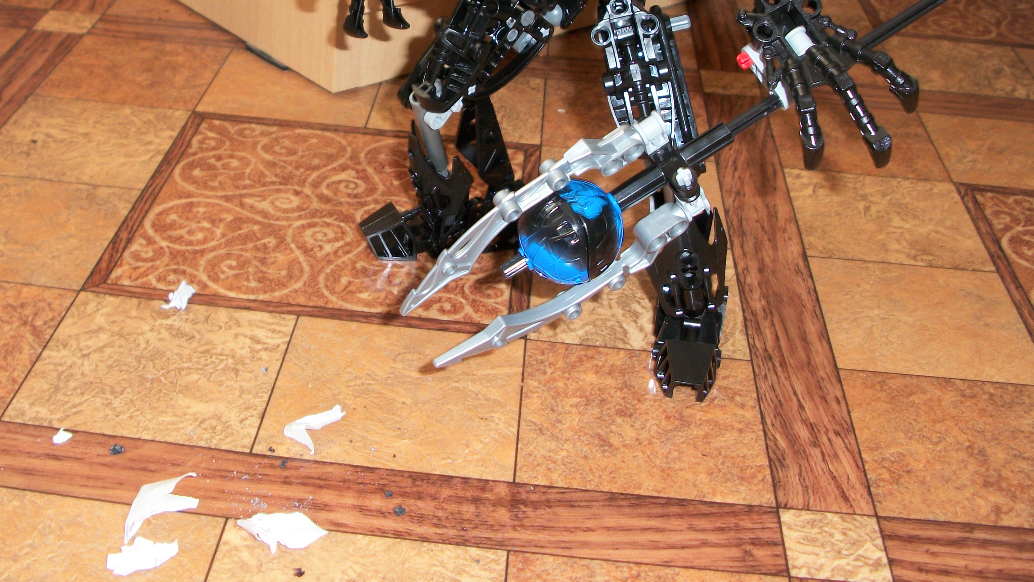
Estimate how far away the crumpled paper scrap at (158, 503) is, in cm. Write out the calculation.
Edge pixels: (123, 540), (198, 500)
Real size ~ 2.5 cm
Size in pixels = sqrt((198 - 123)**2 + (540 - 500)**2) = 85 px
Focal length ~ 1360 px
Distance from the camera = focal length * real size / size in pixels = 1360 * 2.5 / 85 = 40.0 cm
